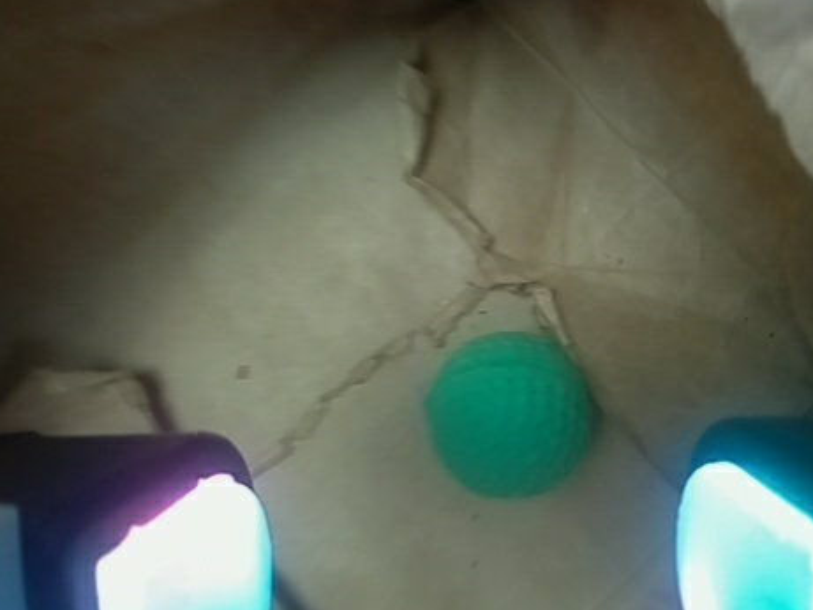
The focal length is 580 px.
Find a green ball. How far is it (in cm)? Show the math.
Pixel: (508, 409)
Edge pixels: (427, 415), (591, 415)
Apparent span = 591 - 427 = 164 px
Actual span ≈ 3.9 cm
Depth = focal length · actual span / apparent span = 580 · 3.9 / 164 = 13.8 cm
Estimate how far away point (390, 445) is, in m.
0.161
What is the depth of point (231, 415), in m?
0.164
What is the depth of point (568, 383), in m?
0.135
